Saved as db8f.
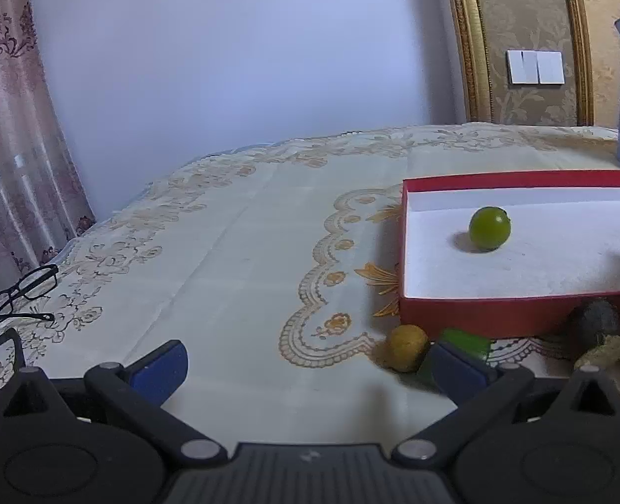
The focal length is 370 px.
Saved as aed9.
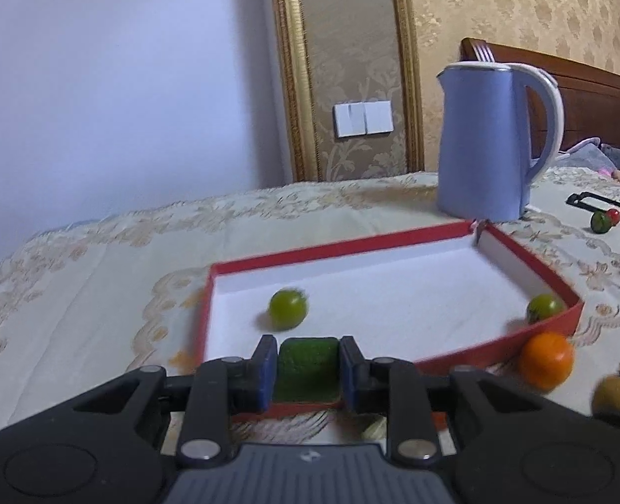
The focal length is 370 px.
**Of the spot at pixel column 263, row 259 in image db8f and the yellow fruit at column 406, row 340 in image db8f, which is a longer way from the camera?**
the spot at pixel column 263, row 259 in image db8f

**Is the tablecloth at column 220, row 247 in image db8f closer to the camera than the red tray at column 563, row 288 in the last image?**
no

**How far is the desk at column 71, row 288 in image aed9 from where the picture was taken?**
about 17.1 inches

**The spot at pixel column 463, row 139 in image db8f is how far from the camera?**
about 21.7 inches

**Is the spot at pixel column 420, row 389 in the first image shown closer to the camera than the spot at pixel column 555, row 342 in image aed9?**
yes

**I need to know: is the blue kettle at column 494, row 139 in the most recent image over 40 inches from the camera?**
no

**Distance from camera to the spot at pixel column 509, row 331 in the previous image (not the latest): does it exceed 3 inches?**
yes

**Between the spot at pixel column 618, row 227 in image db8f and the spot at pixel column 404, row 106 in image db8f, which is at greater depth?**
the spot at pixel column 404, row 106 in image db8f

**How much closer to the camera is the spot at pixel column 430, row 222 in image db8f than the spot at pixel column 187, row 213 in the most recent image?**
12.8 inches

